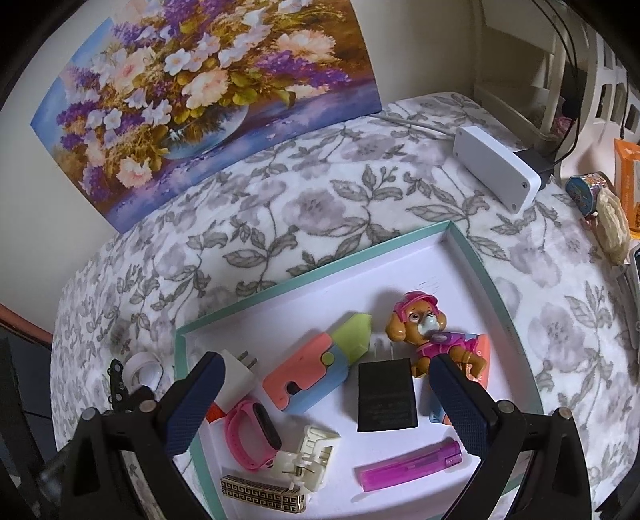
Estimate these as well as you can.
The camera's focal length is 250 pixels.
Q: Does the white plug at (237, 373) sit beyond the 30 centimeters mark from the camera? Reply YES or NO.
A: NO
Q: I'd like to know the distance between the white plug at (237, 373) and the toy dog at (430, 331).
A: 15.2 centimeters
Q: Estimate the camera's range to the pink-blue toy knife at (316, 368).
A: 17.8 centimeters
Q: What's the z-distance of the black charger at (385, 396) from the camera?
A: 14.9 centimeters
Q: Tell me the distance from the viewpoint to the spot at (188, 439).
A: 6.6 centimeters
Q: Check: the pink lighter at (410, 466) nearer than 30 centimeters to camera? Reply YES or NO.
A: YES
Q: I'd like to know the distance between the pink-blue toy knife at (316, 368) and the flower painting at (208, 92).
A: 38.7 centimeters
